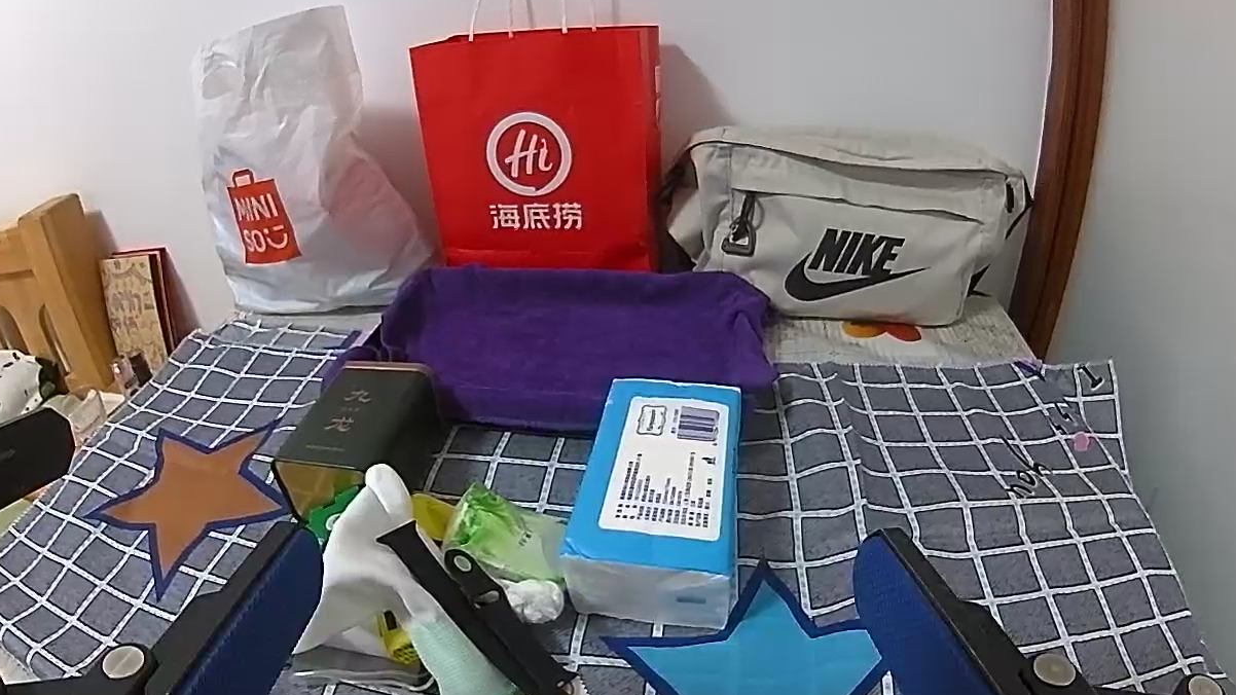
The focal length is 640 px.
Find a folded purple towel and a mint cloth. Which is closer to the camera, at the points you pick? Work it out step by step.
Folded purple towel: at (576, 346), depth ≈ 57.7 cm
Mint cloth: at (463, 666), depth ≈ 27.7 cm
Comparison: 27.7 < 57.7
Closer: mint cloth
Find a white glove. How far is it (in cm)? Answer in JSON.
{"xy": [359, 554], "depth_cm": 27.8}
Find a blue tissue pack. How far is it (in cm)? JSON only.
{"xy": [662, 480], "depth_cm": 35.1}
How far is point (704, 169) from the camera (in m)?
0.59
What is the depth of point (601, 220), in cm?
61.9
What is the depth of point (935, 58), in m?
0.58
